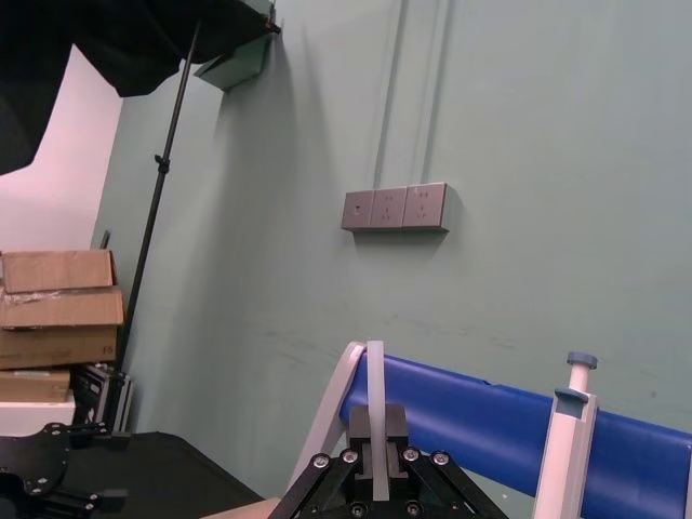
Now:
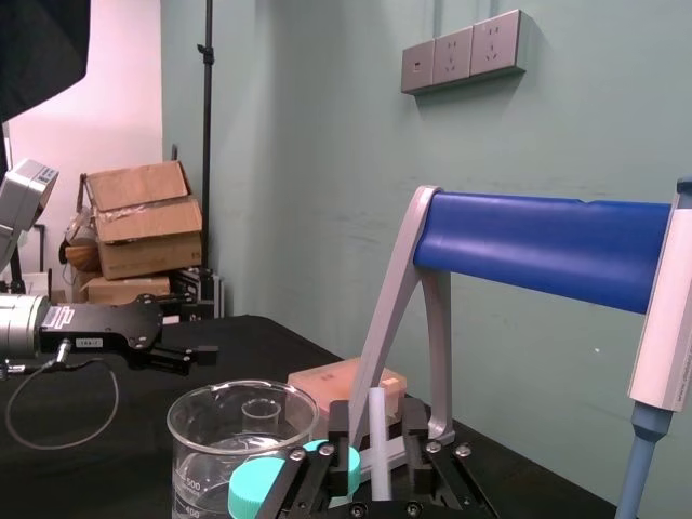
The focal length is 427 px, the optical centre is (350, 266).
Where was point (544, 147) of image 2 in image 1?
[461, 298]
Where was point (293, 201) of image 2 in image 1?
[224, 309]
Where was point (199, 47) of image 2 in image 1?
[156, 157]
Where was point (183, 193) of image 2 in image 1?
[107, 283]
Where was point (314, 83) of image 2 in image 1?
[261, 203]
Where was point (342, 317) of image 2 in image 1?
[259, 437]
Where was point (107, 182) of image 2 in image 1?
[24, 263]
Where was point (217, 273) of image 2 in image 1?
[129, 372]
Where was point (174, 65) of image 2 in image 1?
[124, 157]
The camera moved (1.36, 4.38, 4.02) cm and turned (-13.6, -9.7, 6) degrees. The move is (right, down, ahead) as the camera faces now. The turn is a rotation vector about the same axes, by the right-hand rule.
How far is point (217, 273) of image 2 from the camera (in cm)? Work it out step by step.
Same point in image 1: (129, 372)
Lens distortion: small
Corrected for the turn = (129, 372) rotated by (13.6, 9.7, -6) degrees = (225, 282)
Parallax in y = 282 - 273 = 9 px, too small to triangulate
Depth ~ 185.1 cm
